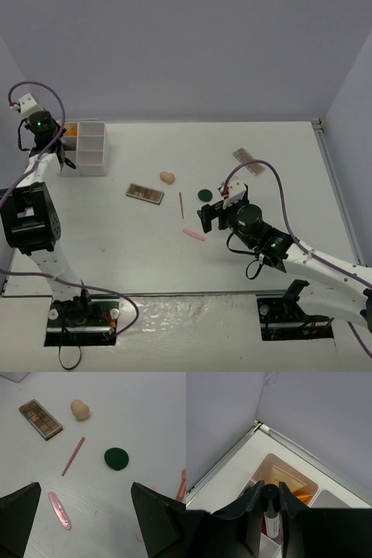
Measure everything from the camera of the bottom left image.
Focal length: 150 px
gap between jaw tips and the dark-green compact located at (116, 458)? No need to be exact. The fingertips are 7in from the dark-green compact located at (116, 458).
I want to know the distance between the gripper fingertips and the brown palette located at (40, 419). No need to be exact. 11in.
Which is nearer to the fingertips of the gripper, the dark-red pencil located at (73, 456) or the pink brush located at (184, 482)? Closest is the dark-red pencil.
Estimate how far from the lens the pink stick located at (59, 510) is. No need to be exact. About 11in from the camera.
how far sideways is the pink stick located at (59, 510) from the tool tip
No need to be exact. Around 2in left.
remaining gripper advance to the beige sponge located at (79, 409)? No need to be exact. About 10in.
